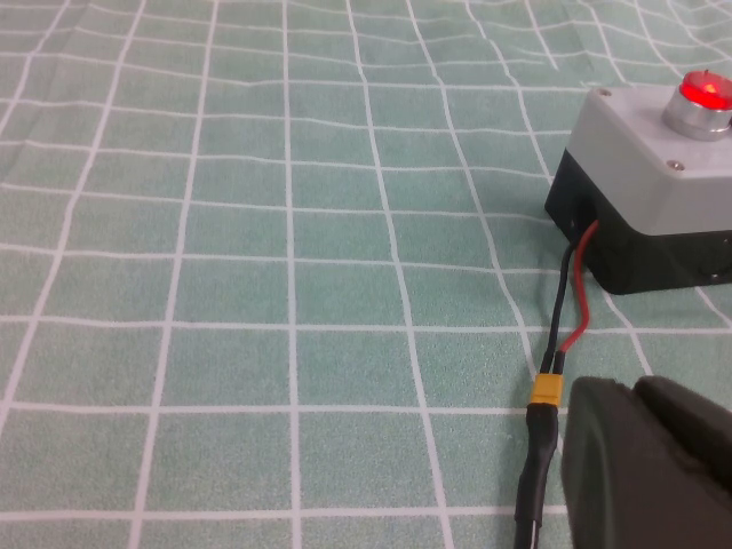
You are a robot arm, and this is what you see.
Prompt: How much distance separates the camera from the button switch at (705, 89), in cm? A rough figure will do.
Response: 29

Prompt: Along the optical axis, what's the offset from the yellow connector at (548, 392) to point (526, 166), in cm? A rough figure will do.
Response: 12

Prompt: What's the depth of point (375, 252) in this frame, in cm? A rough figure will do.
Response: 32

Prompt: Depth estimate for point (491, 190), please. Give it in cm. A rough figure will do.
Response: 36

Prompt: Which is nearer in depth, point (215, 113) or point (575, 295)?
Response: point (575, 295)

Prompt: please estimate depth for point (232, 69)
Give it in cm. A rough figure will do.
Response: 42

